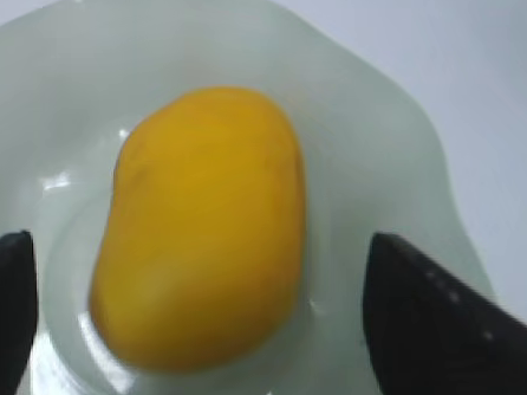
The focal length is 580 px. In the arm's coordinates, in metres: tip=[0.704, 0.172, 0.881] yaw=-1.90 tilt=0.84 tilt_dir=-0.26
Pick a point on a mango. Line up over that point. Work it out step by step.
Mango: pixel (202, 225)
Going straight down, the gripper lands at: (210, 329)
Offset right in the picture ≈ -0.001 m
Offset up in the picture ≈ 0.029 m
Picture right, in the arm's axes = (cos(yaw), sin(yaw)) = (cos(-1.90), sin(-1.90)) = (-0.323, -0.946)
Picture up, in the arm's axes = (-sin(yaw), cos(yaw)) = (0.946, -0.323)
Move = offset right × picture right + offset up × picture up = -0.001 × (-0.323, -0.946) + 0.029 × (0.946, -0.323) = (0.028, -0.008) m
New position = tip + move = (0.704, 0.172) + (0.028, -0.008) = (0.732, 0.164) m
Distance to move = √(0.028² + (-0.008)²) = 0.029 m
Lined up before moving (within 0.02 m)? 0.029 ≥ 0.02, so no
